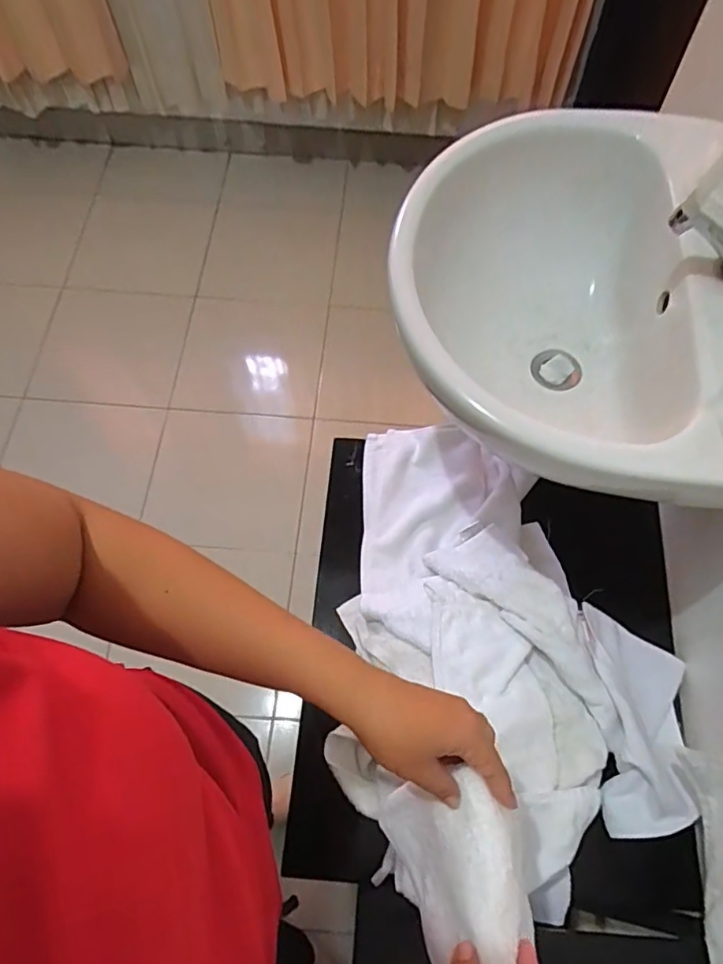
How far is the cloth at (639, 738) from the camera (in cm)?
69.7
